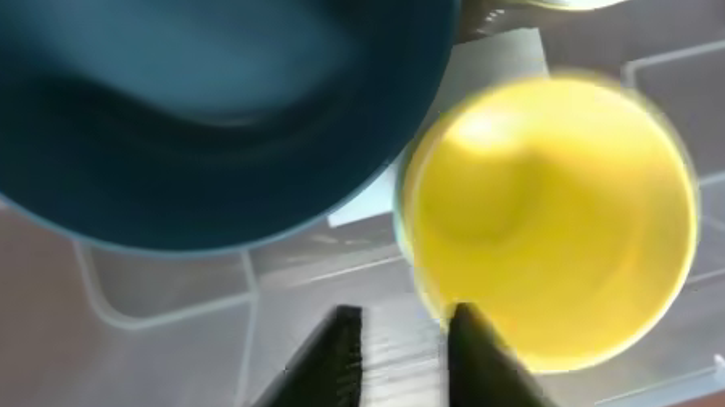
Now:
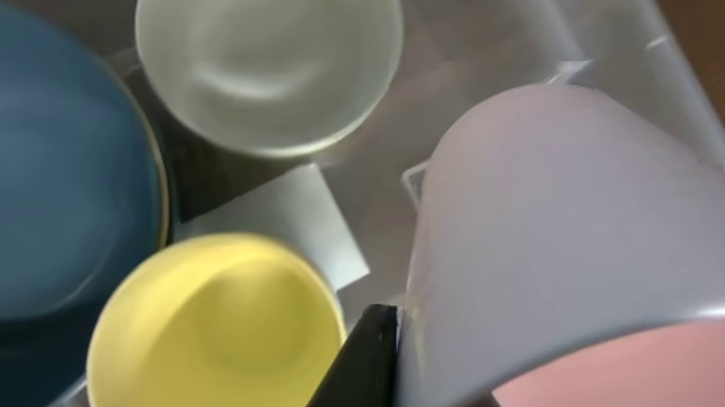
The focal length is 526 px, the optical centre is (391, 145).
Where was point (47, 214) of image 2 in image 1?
[259, 16]
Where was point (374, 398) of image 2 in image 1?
on the gripper
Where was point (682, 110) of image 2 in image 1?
out of view
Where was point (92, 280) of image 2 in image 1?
[297, 101]
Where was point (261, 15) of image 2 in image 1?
out of view
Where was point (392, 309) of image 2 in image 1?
on the gripper
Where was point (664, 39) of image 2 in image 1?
out of view
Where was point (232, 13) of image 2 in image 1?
out of view
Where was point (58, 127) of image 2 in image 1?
out of view
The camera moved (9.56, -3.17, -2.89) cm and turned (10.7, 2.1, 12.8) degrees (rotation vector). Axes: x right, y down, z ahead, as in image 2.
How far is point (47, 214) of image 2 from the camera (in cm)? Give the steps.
Same point in image 1: (259, 16)
Lens distortion: small
Corrected for the turn = (259, 16) rotated by (-10.7, -2.1, -12.8) degrees = (227, 149)
Parallax in x = 227 - 47 = 180 px
Pixels from centre = 227 - 391 = -164 px
Depth = (focal length * move right - pixels from centre * move ahead) / parallax = (526 * 9.56 - (-164) * (-2.89)) / 180 = (5028.56 - 473.96) / 180 = 4554.6 / 180 = 25.3 cm
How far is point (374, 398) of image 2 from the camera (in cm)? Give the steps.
Same point in image 1: it moves with the camera, so can't triangulate
Depth by eye ≈ 6.2 cm
